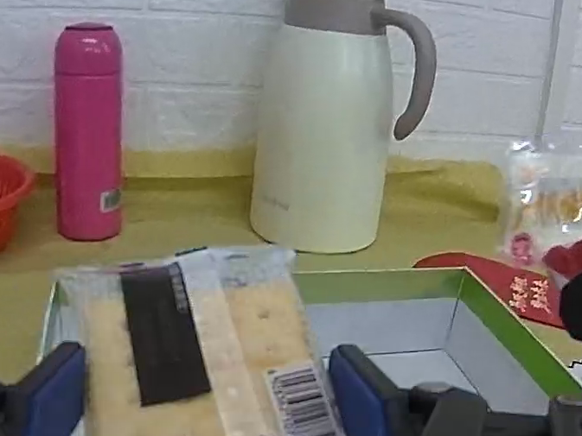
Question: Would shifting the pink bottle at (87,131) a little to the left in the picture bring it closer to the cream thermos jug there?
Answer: no

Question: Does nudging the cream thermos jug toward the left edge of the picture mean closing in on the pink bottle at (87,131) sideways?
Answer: yes

